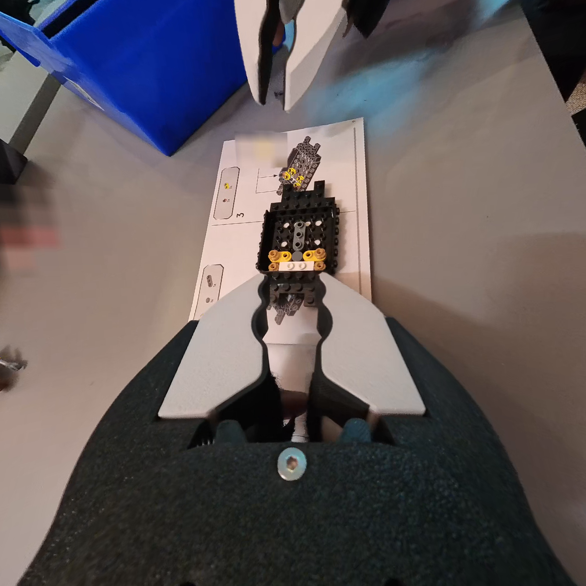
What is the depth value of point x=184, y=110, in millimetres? roughly 235 mm
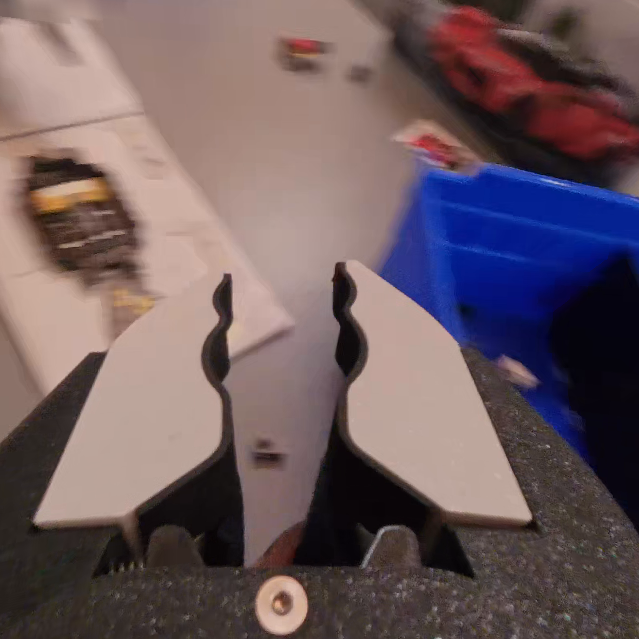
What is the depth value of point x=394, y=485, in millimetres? roughly 68 mm
